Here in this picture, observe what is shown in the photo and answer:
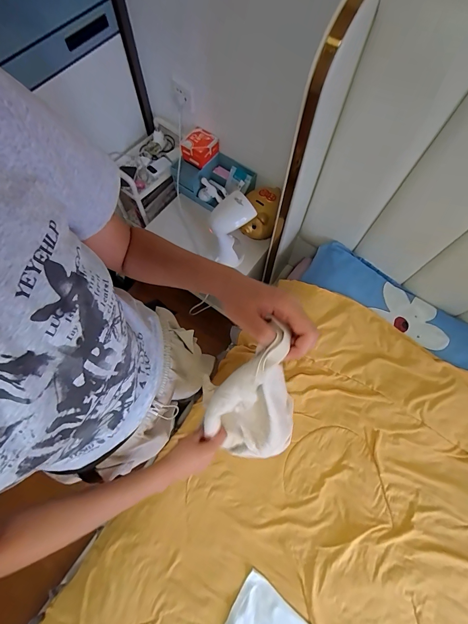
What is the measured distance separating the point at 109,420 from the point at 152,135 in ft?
4.034

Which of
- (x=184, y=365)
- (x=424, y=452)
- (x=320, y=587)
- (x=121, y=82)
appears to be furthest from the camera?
(x=121, y=82)

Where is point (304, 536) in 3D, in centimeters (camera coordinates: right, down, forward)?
(19.4, 61.7, 82.5)

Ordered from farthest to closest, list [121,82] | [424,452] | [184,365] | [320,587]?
[121,82]
[424,452]
[320,587]
[184,365]

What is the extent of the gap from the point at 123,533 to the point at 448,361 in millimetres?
1062

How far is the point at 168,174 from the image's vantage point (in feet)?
3.936

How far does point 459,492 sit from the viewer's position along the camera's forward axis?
2.760 ft

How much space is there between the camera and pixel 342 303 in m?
0.943

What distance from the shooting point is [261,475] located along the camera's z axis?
2.928ft

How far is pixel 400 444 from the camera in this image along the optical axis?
0.891m

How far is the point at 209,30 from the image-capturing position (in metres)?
0.884

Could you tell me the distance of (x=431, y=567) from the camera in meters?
0.788

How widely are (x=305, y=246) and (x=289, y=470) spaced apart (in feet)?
2.543

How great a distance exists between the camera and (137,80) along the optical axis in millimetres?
1090

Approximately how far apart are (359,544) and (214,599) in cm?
40.5

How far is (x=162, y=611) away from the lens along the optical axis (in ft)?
2.495

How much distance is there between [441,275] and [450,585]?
2.707 ft

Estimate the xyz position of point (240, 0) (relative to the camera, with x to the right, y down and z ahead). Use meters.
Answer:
(0.017, -0.786, 0.758)

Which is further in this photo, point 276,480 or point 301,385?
point 301,385

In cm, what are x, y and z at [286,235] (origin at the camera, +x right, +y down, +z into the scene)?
(20.2, -29.2, 114.4)

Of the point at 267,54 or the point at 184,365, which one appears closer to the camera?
the point at 184,365

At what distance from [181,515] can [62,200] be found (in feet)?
2.903

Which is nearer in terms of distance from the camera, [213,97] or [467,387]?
[467,387]
